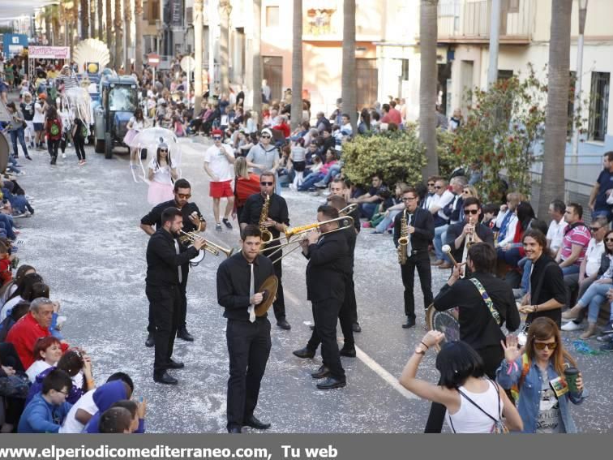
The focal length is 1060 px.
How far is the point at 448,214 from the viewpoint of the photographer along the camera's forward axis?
16.6m

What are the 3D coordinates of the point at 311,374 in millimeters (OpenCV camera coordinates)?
(52, 1428, 10531)

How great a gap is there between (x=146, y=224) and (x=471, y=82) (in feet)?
81.3

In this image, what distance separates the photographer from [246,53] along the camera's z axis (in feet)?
186

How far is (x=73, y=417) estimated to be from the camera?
23.7 ft

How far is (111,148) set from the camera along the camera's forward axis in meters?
29.5

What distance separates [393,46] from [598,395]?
107 feet

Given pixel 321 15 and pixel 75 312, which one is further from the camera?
pixel 321 15

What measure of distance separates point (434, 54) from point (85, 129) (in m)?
12.6

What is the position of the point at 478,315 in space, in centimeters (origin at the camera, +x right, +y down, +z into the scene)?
(130, 65, 806)

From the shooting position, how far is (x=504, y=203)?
57.5 feet

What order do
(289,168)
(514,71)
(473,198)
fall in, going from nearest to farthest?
(473,198) → (289,168) → (514,71)

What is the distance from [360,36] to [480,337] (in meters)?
39.3

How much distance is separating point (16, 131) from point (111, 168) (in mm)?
2809

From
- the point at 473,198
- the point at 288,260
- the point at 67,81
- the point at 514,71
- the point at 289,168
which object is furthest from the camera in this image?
the point at 67,81

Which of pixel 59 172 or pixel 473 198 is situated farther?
pixel 59 172

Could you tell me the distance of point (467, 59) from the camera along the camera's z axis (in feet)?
113

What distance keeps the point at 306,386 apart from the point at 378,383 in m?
0.70

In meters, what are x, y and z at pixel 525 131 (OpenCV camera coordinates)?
(3.59, -1.61, 17.41)

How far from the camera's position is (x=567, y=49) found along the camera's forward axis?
16.5 m

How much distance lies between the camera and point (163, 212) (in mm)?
10139

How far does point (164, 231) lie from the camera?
10.1 meters

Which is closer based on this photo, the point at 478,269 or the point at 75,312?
the point at 478,269
